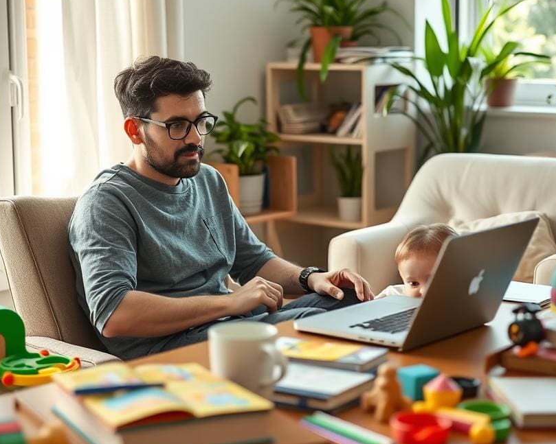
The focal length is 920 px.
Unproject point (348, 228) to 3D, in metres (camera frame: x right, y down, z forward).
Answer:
(0.32, 0.03, 4.14)

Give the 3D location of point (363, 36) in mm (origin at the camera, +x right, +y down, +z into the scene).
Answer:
(384, -829, 4095)

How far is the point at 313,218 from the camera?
4.02m

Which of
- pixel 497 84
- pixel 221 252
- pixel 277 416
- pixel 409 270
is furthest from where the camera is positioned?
pixel 497 84

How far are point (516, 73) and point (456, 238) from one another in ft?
8.97

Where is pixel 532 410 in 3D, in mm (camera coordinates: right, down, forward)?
(328, 242, 1183)

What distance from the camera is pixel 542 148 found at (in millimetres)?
3834

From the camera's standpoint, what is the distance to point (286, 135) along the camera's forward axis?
157 inches

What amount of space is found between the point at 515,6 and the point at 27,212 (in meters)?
2.50

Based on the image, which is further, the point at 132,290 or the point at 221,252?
the point at 221,252

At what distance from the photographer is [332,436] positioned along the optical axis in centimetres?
113

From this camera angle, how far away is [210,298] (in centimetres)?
212

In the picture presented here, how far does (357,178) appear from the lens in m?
3.94

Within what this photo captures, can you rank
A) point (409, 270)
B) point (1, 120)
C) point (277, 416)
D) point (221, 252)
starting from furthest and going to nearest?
point (1, 120) → point (221, 252) → point (409, 270) → point (277, 416)

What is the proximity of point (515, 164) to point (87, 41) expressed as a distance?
153cm

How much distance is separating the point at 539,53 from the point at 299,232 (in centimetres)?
135

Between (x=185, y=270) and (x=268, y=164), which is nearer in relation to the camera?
(x=185, y=270)

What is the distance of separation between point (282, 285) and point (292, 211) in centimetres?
142

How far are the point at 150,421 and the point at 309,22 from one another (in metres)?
3.44

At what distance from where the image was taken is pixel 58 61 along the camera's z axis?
3.13 meters

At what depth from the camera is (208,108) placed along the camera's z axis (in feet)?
12.6

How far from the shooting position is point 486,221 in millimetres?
3086

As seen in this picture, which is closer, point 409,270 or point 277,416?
point 277,416
